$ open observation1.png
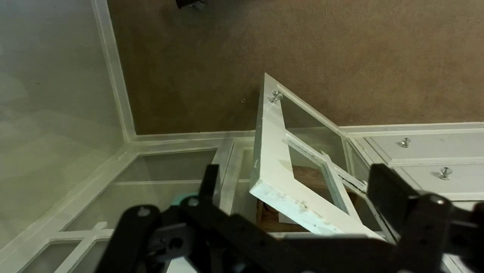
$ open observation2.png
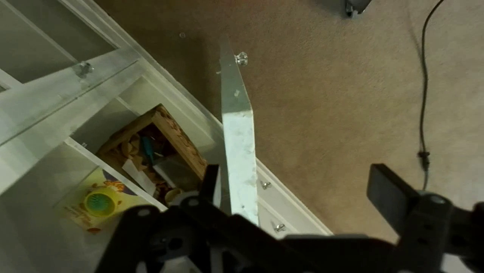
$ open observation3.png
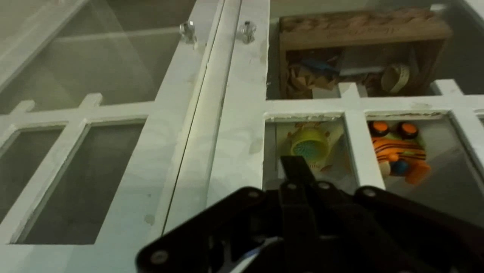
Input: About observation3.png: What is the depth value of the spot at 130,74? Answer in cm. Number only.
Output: 54.2
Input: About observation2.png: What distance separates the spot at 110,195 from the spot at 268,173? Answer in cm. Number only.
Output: 90.7
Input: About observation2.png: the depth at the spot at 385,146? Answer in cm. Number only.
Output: 136.4
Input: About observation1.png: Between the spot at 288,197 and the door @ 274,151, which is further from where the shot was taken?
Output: door @ 274,151
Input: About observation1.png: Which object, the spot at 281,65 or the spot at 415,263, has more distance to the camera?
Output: spot at 281,65
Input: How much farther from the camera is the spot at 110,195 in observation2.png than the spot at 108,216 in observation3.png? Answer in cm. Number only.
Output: 22.4
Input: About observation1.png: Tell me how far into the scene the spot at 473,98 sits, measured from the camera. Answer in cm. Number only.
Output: 119.5
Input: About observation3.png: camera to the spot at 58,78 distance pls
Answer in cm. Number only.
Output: 55.9
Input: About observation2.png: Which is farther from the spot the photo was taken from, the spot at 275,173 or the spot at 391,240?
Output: spot at 391,240
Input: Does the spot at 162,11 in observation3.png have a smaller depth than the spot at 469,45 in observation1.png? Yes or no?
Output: Yes
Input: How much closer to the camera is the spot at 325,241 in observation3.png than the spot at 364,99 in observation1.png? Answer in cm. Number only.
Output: 114.1
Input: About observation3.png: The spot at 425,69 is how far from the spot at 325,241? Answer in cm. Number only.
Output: 56.1
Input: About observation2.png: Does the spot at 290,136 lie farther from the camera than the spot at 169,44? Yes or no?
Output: Yes
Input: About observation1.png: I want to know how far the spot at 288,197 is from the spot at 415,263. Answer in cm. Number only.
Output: 26.6
